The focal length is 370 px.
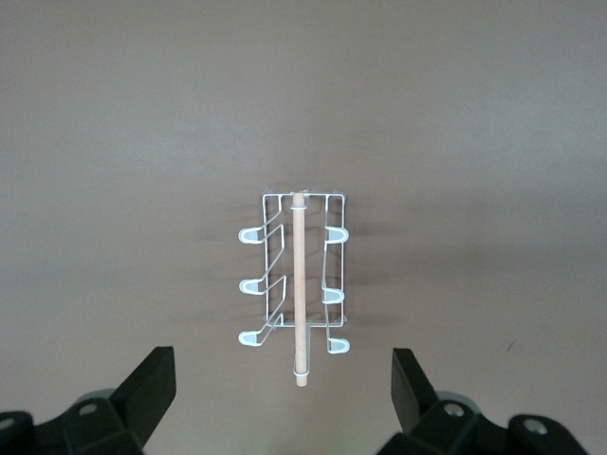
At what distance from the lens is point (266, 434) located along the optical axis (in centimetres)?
68.7

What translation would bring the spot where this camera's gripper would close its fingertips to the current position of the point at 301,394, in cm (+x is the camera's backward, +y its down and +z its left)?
(-50.6, 23.7, -0.1)

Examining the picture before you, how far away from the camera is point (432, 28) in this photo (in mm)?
558

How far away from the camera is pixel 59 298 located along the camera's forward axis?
2.146ft

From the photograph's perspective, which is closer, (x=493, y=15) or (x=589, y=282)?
(x=493, y=15)

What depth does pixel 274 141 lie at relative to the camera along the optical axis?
595 mm

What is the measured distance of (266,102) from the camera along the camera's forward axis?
1.920 ft

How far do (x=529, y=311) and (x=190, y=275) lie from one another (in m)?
0.590

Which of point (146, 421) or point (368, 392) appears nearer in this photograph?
point (146, 421)

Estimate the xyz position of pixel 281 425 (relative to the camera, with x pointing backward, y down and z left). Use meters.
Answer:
(-0.683, 0.362, 0.047)

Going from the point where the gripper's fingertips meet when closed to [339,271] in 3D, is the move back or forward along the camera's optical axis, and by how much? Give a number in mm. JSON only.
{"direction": "forward", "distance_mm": 461}

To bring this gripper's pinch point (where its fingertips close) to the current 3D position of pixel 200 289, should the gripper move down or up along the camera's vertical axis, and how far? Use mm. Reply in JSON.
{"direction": "down", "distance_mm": 39}

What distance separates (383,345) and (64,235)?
59.1 centimetres

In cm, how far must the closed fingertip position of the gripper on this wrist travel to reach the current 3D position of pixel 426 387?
6.8

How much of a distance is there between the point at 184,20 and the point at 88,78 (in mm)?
182

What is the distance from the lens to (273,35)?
568mm

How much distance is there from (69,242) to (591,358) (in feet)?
3.067

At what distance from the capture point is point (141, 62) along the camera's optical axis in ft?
1.907

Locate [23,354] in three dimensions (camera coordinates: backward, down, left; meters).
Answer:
(-0.676, 0.227, 0.525)

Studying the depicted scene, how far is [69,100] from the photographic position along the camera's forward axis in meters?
0.595

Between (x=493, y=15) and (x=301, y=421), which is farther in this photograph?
(x=301, y=421)

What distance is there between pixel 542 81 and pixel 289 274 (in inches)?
19.81

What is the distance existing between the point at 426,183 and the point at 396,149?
74 mm

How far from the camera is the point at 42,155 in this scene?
612 millimetres

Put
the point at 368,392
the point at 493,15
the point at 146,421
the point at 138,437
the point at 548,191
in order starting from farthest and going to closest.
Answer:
the point at 368,392 > the point at 548,191 > the point at 493,15 > the point at 146,421 > the point at 138,437

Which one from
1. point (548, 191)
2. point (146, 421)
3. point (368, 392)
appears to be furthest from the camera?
point (368, 392)

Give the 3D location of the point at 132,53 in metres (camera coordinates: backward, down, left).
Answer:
(-0.580, -0.283, 0.277)
